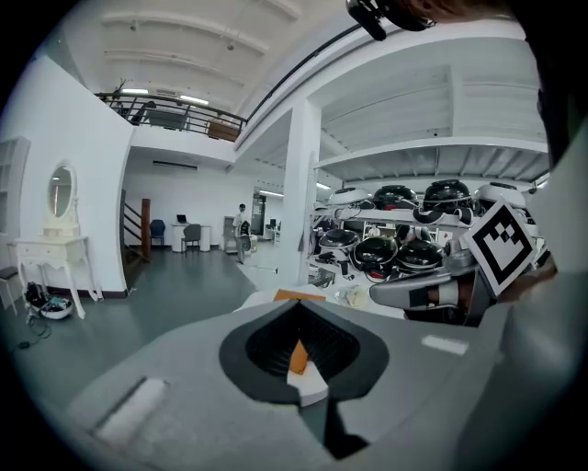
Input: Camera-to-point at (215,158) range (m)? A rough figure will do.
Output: It's 2.6 m away.
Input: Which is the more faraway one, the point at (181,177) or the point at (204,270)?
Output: It's the point at (181,177).
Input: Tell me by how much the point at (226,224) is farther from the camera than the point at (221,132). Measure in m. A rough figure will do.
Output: 1.3 m behind.
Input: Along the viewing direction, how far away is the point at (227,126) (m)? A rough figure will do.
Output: I'd estimate 2.7 m.
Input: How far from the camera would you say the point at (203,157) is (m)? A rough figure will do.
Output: The camera is 2.5 m from the point at (203,157).
